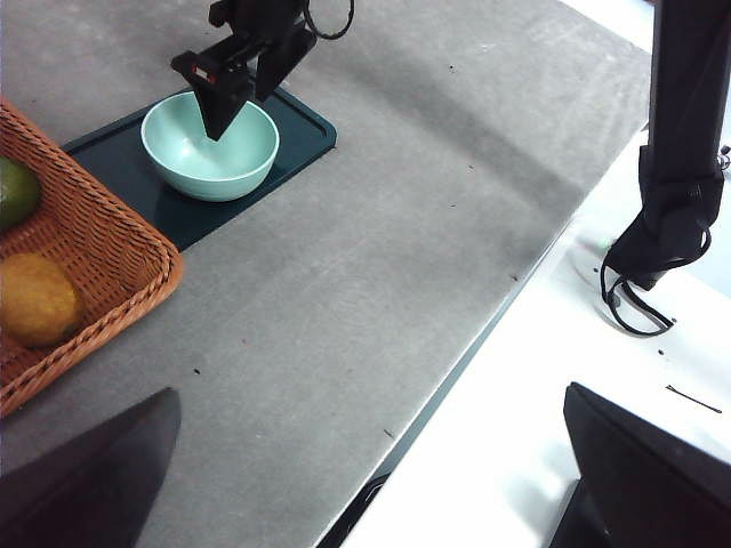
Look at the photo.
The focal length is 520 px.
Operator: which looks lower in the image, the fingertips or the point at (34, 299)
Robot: the fingertips
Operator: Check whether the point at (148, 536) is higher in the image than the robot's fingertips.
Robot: no
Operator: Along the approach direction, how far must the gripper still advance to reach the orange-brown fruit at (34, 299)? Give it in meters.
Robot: about 0.222 m
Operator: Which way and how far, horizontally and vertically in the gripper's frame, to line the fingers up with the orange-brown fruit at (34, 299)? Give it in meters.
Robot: 0.233 m left, 0.070 m down
